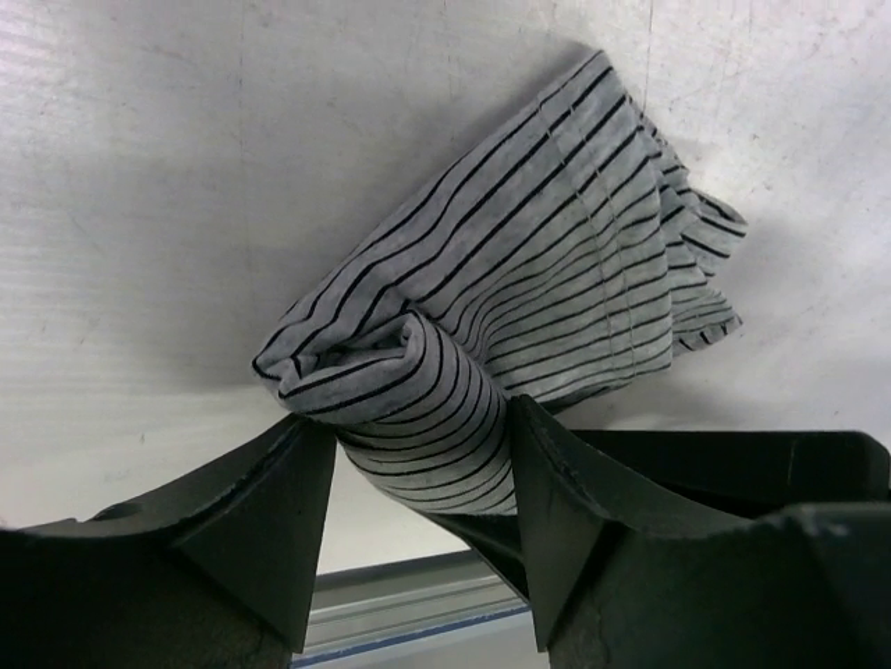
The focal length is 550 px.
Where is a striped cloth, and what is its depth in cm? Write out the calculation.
Location: (546, 271)
Edge pixels: (346, 452), (685, 169)
Apparent span = sqrt((685 - 346)^2 + (452 - 169)^2) = 442 px
True span: about 11.2 cm
Distance = focal length * true span / apparent span = 550 * 11.2 / 442 = 13.9 cm
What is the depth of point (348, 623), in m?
0.297
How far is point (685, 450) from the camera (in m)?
0.161
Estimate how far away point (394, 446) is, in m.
0.133
